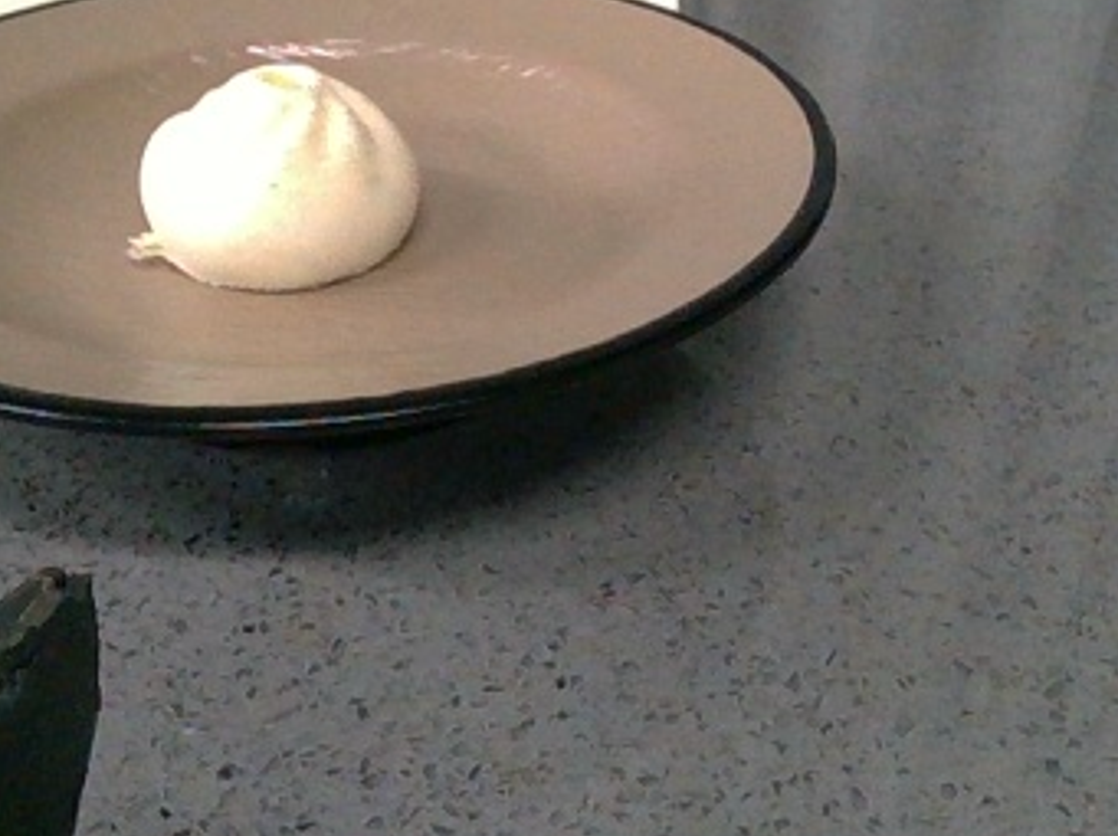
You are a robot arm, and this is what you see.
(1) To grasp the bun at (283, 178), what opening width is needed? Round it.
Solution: I'd estimate 0.06 meters.
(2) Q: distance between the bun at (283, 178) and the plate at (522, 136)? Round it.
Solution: Somewhere around 0.08 meters.
